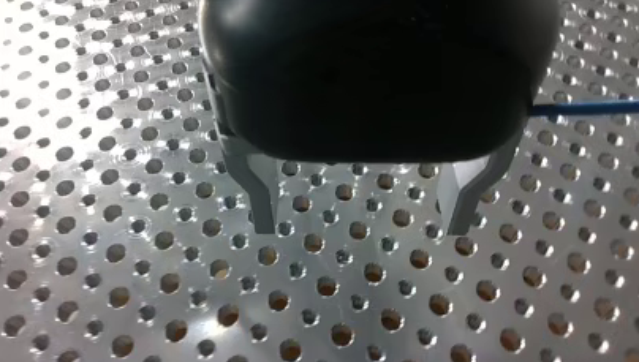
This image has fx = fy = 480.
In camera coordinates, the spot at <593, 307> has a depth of 18.3 cm.
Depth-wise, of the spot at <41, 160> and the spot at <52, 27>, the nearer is the spot at <41, 160>.
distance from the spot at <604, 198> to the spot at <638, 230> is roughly 1.8 cm
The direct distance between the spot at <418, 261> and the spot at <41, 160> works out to 18.1 cm.
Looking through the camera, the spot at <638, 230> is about 20.0 cm away.
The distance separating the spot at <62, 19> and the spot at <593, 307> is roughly 31.0 cm.
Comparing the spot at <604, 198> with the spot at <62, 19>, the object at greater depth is the spot at <62, 19>.
